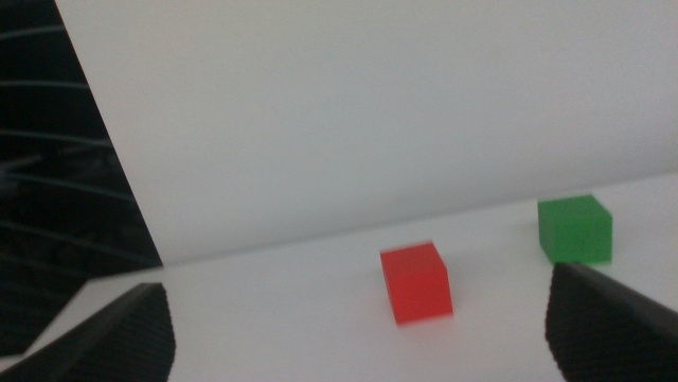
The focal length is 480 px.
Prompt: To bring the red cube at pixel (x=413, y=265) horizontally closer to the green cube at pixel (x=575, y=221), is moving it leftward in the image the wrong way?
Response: yes

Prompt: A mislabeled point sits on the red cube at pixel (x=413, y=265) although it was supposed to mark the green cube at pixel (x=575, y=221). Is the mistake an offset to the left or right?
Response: left

